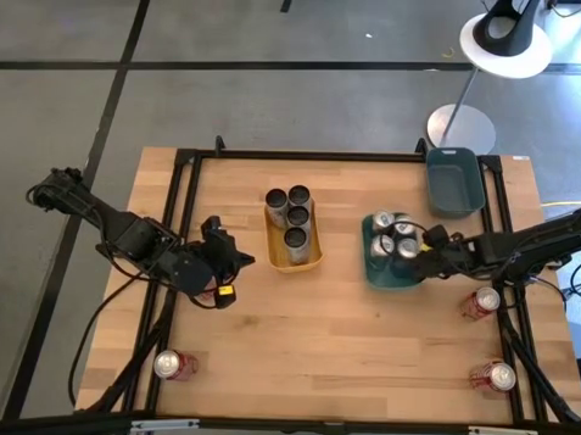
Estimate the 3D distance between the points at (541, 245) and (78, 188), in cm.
85.8
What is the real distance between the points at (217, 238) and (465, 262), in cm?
50.8
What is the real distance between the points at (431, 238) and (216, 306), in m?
0.503
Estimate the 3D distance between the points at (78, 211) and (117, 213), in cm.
6.9
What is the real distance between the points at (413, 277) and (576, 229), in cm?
35.0
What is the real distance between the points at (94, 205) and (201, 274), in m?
0.227
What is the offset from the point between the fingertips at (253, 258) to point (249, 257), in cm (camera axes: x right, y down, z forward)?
-0.7, -0.4, -1.6
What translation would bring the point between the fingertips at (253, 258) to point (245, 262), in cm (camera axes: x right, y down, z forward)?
-1.2, 0.4, -3.1
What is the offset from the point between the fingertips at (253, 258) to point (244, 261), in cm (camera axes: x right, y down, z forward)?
-1.4, 0.2, -3.2
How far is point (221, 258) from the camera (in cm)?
69.6
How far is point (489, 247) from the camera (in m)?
0.793
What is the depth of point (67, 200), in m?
0.668
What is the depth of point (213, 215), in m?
0.774
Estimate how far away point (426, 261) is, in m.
0.843
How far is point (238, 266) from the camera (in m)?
0.775
